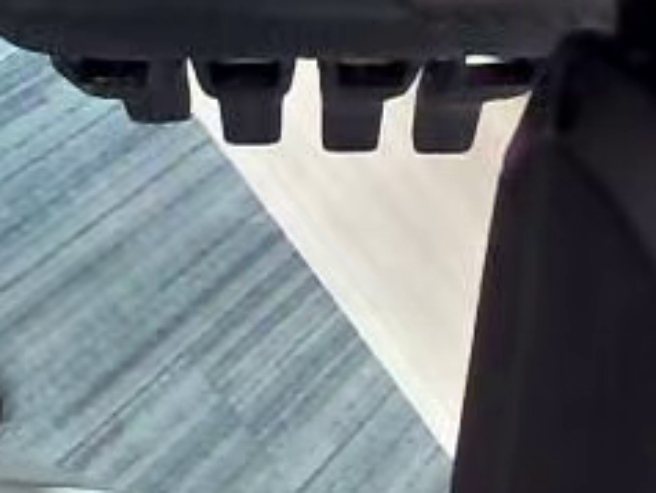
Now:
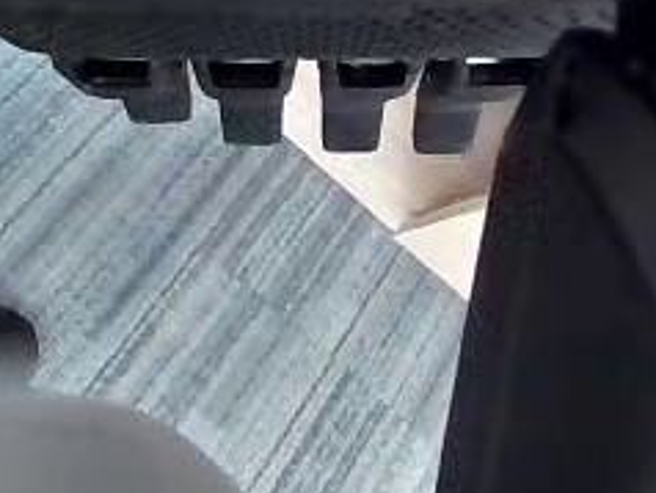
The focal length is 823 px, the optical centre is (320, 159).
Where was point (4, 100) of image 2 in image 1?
[30, 163]
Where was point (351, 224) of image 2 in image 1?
[345, 356]
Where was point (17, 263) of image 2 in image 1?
[2, 331]
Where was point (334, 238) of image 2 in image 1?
[326, 367]
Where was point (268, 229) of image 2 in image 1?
[261, 346]
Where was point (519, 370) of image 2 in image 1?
on the gripper
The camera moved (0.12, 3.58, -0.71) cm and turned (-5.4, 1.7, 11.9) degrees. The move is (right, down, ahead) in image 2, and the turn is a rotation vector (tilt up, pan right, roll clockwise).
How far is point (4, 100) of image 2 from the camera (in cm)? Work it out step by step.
Match in image 1: (30, 163)
Lens distortion: small
Without the rotation = (30, 163) rotated by (5.4, -1.7, -11.9) degrees = (1, 149)
Parallax in y = 149 − 100 = 49 px
Pixels from centre = 149 − 159 = -10 px
Depth = (focal length × move down − pixels from centre × move ahead) ÷ parallax = (823 × 3.58 − (-10) × (-0.71)) ÷ 49 = (2946.34 − 7.1) ÷ 49 = 2939.24 ÷ 49 = 60.0 cm
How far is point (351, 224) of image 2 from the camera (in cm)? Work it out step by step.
Match in image 1: (345, 356)
Lens distortion: small
Without the rotation = (345, 356) rotated by (5.4, -1.7, -11.9) degrees = (352, 269)
Parallax in y = 269 − 224 = 45 px
Pixels from centre = 269 − 159 = 110 px
Depth = (focal length × move down − pixels from centre × move ahead) ÷ parallax = (823 × 3.58 − 110 × (-0.71)) ÷ 45 = (2946.34 − (-78.1)) ÷ 45 = 3024.44 ÷ 45 = 67.2 cm
